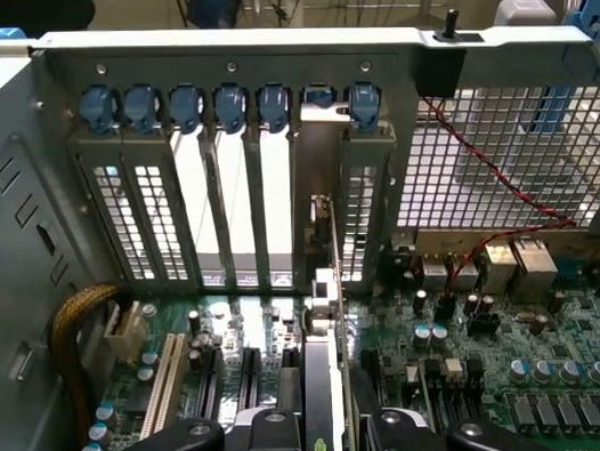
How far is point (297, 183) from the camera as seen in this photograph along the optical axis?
0.215m

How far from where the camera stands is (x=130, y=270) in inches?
10.18

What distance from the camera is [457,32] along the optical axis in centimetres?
18.3

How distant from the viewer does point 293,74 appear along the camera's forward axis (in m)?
0.195

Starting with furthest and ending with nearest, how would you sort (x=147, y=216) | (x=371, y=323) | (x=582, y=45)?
1. (x=371, y=323)
2. (x=147, y=216)
3. (x=582, y=45)

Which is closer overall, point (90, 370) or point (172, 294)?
point (90, 370)

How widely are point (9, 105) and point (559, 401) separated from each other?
0.906 ft

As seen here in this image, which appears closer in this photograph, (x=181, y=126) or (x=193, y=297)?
(x=181, y=126)

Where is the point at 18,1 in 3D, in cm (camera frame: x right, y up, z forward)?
(-130.2, 103.5, 200.4)

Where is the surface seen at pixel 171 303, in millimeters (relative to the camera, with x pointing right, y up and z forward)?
(-77, -47, 269)

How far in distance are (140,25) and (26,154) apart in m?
2.987

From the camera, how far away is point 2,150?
0.530 feet

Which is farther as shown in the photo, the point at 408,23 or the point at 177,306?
the point at 408,23

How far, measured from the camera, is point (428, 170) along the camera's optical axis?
23.5 centimetres

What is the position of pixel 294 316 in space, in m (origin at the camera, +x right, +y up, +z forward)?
(-0.003, -0.053, 0.262)

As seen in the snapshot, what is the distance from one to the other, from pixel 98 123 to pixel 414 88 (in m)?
0.143

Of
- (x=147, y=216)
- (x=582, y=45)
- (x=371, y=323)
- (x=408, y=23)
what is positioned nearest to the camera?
(x=582, y=45)

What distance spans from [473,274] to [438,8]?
9.968ft

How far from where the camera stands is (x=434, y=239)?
26.6 centimetres

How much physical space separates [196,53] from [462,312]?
0.655 ft

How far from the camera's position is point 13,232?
169 millimetres

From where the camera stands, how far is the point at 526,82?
19.3 cm

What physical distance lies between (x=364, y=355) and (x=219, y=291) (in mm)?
95
